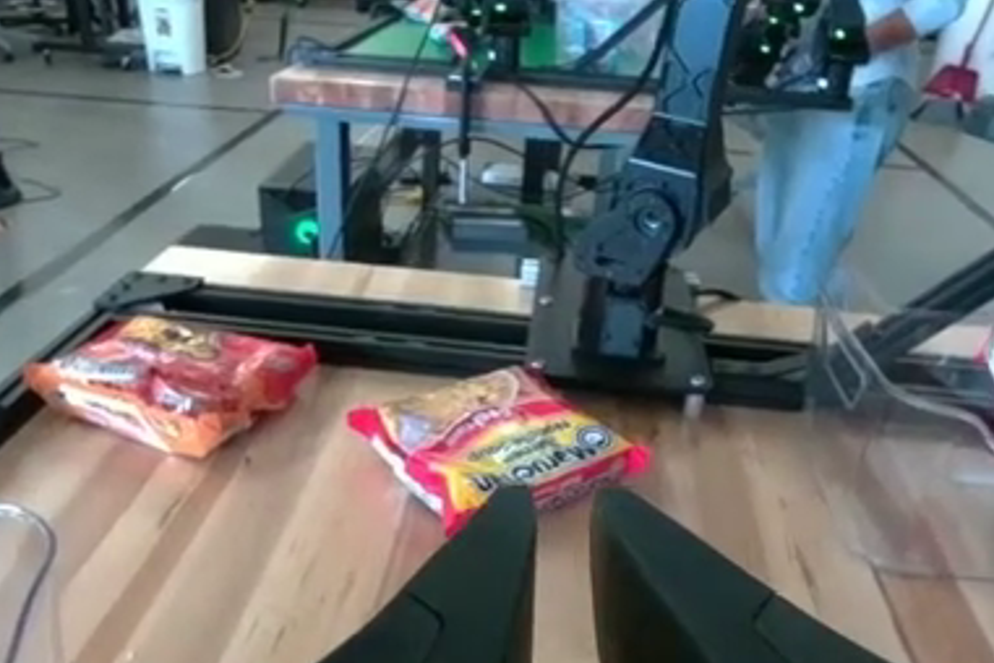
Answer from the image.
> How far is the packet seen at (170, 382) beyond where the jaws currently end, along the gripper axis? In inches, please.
14.7 in
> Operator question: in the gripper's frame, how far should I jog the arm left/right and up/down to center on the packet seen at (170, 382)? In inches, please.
8.0 in to the left, then 4.6 in down
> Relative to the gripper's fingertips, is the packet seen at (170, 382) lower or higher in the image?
higher
